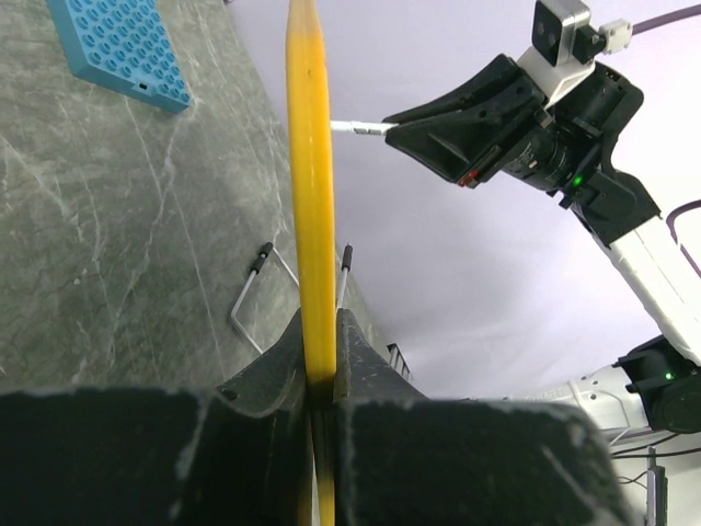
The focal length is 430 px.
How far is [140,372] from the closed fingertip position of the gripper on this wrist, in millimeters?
218

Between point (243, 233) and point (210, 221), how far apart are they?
2.28 inches

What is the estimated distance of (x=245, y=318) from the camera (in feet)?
1.460

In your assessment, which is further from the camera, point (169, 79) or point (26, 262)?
point (169, 79)

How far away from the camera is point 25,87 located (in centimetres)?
30.1

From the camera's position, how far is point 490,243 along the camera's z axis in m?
0.788

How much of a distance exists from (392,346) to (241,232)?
0.466 metres

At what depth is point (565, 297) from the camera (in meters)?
0.793

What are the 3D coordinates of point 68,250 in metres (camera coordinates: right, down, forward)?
(-0.189, -0.010, 0.287)

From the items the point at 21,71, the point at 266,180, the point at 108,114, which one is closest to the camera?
the point at 21,71

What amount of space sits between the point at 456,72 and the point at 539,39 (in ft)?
1.304

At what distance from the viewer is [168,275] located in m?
0.365

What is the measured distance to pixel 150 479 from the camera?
0.099 ft

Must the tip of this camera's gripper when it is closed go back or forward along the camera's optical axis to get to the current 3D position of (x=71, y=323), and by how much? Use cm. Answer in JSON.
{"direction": "forward", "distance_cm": 12.1}

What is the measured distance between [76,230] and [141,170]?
10.3 cm

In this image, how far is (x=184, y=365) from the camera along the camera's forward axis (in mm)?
346

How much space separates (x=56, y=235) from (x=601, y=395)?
567mm

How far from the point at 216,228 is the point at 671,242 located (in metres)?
0.465

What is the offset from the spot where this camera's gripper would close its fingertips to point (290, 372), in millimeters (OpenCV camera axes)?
(-6, 4, -61)

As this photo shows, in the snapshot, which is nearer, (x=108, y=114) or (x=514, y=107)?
(x=514, y=107)

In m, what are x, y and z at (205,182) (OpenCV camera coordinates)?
(-0.157, -0.091, 0.468)

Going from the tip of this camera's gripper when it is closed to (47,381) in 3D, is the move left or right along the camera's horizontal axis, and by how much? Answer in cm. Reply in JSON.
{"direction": "left", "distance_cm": 16.8}

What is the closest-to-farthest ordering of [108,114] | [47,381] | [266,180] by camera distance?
1. [47,381]
2. [108,114]
3. [266,180]

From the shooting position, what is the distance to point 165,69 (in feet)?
1.441

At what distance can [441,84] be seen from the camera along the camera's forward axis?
2.377ft

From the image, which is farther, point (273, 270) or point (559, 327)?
point (559, 327)

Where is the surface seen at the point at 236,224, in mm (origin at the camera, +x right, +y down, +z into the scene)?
(-131, -48, 496)
